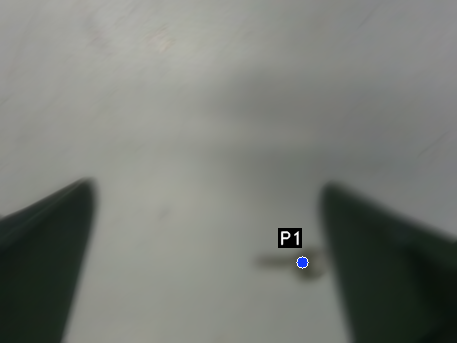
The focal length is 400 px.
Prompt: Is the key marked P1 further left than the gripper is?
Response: No

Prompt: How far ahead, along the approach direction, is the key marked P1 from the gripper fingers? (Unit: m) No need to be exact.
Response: 0.04

